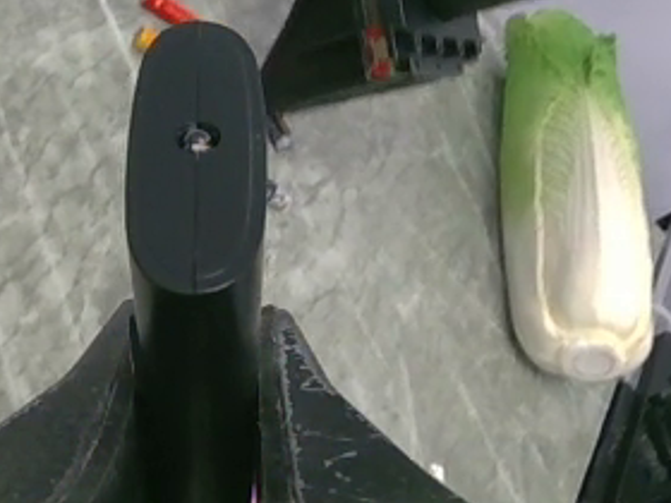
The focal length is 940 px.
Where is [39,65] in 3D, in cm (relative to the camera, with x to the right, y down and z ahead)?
(-11.7, -7.4, 36.0)

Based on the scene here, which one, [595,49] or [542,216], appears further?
[595,49]

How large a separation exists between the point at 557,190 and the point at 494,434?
0.150 m

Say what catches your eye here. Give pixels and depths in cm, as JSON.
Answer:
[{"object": "black remote", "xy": [195, 152], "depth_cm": 9.4}]

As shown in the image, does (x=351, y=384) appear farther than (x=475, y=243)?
No

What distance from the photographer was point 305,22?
0.413m

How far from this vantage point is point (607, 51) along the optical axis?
634 mm

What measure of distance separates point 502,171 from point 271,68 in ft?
0.698

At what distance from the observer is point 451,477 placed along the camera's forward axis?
417mm

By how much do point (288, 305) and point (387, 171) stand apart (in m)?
0.139

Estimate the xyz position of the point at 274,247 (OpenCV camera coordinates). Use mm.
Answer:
(-27, -2, 408)

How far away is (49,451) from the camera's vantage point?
0.284 ft

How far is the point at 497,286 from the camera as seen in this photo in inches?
20.93

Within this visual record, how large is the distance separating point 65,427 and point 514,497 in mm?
379

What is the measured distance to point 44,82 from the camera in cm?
35.7

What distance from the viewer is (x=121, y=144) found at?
1.217ft

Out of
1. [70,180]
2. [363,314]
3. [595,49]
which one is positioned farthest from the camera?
[595,49]

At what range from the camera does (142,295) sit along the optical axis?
8.9cm
